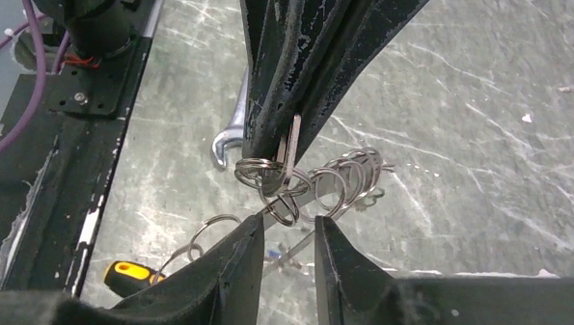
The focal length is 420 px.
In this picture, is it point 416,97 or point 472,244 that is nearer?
point 472,244

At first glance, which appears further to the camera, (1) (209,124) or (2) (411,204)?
(1) (209,124)

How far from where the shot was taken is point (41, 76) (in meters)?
0.394

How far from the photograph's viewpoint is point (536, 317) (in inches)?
1.22

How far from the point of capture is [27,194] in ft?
1.318

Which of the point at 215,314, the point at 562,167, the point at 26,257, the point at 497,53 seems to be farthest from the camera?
the point at 497,53

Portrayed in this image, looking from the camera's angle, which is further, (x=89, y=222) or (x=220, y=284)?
(x=89, y=222)

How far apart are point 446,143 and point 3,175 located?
44.5 cm

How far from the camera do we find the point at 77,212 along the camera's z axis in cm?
39.9

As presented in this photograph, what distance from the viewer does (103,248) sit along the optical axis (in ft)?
1.258

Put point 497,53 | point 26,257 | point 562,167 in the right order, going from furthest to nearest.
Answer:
1. point 497,53
2. point 562,167
3. point 26,257

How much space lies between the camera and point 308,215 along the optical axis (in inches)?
15.67

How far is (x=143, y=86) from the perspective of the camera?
0.471 metres

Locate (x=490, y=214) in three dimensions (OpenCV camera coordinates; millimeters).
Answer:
(201, 51, 402)

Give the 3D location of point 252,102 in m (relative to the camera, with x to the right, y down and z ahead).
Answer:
(-0.010, -0.017, 0.123)

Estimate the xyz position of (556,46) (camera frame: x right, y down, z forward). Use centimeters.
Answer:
(33.7, -14.5, 50.9)

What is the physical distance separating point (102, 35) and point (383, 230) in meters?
0.348

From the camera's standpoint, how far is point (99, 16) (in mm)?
428

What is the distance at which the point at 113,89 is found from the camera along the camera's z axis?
45.6 cm

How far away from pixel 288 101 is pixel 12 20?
21.05 inches

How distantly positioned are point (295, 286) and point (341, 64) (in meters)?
0.298

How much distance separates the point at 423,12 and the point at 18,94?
0.481 metres

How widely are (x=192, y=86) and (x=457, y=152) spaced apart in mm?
297
